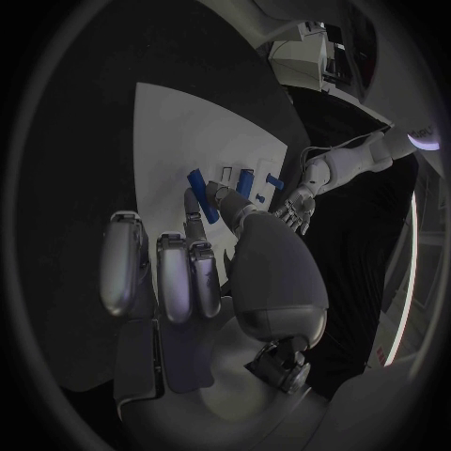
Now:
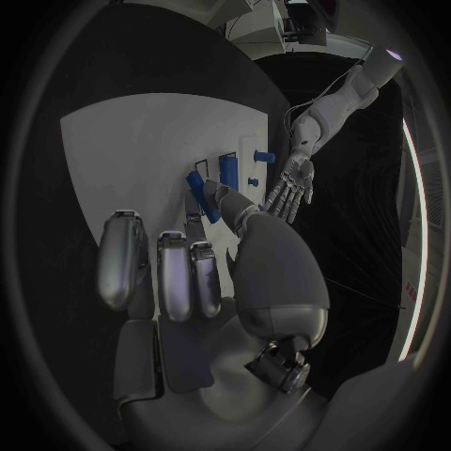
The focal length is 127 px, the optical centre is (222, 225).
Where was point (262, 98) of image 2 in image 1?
[286, 131]
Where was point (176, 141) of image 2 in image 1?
[213, 144]
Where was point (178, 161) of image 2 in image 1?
[211, 160]
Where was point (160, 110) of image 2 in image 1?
[208, 115]
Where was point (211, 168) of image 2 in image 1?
[233, 176]
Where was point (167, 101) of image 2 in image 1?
[215, 111]
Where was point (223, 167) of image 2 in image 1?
[241, 178]
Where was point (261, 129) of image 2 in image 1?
[278, 157]
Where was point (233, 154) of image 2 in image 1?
[251, 171]
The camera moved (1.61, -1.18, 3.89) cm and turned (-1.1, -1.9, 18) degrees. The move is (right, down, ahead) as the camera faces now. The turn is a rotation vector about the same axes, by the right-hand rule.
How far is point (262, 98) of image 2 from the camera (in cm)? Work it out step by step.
Match in image 1: (286, 131)
Lens distortion: too large to triangulate
Depth ≈ 25.3 cm
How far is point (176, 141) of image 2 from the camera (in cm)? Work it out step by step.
Match in image 1: (213, 144)
Lens distortion: too large to triangulate
Depth ≈ 12.3 cm
